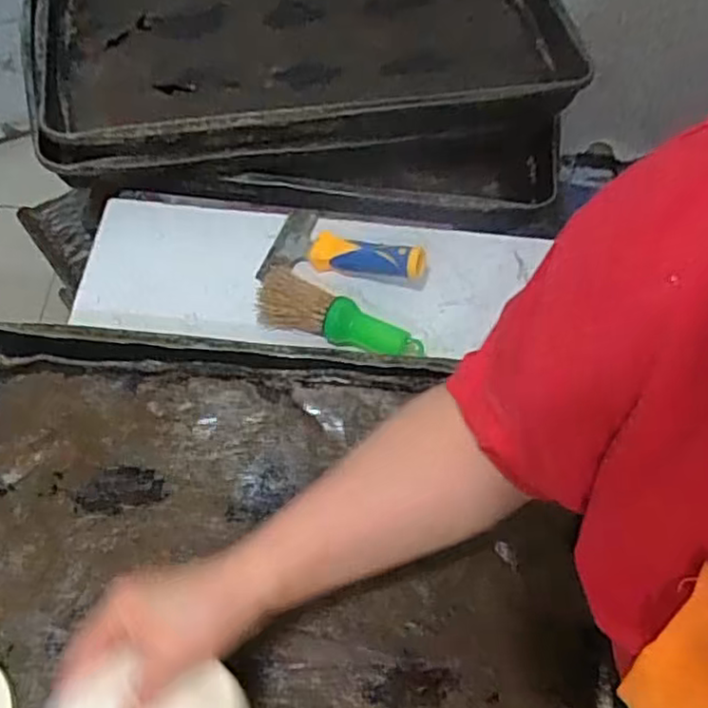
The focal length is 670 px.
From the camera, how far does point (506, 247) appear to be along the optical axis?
712 mm

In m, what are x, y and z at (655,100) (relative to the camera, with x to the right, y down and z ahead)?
(0.510, -0.413, 1.245)

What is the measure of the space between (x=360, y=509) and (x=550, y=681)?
0.746ft

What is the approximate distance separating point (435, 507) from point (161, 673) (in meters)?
0.203

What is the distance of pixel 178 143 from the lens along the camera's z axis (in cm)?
68.4

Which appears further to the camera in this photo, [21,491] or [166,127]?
[166,127]

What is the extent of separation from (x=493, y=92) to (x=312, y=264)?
0.248m

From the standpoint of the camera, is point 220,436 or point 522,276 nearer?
point 220,436

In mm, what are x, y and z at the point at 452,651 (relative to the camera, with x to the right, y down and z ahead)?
(77, 238, 502)

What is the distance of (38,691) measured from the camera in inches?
18.42

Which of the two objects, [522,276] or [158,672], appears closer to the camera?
[158,672]

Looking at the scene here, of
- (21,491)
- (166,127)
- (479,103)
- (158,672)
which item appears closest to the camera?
(158,672)

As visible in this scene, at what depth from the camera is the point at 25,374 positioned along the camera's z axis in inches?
23.46

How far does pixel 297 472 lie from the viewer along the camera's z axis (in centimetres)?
57.5

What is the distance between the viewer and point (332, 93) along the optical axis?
783 mm

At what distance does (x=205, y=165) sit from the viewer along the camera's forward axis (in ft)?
2.359

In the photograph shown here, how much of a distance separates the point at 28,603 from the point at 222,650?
0.197m

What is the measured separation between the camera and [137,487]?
0.560 meters

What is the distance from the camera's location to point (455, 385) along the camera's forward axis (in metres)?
0.428

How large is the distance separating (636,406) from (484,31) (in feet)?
2.162

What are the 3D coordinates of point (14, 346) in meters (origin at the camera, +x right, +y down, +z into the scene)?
(-0.303, 0.000, 0.593)

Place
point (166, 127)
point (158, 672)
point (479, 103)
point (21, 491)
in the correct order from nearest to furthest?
1. point (158, 672)
2. point (21, 491)
3. point (166, 127)
4. point (479, 103)
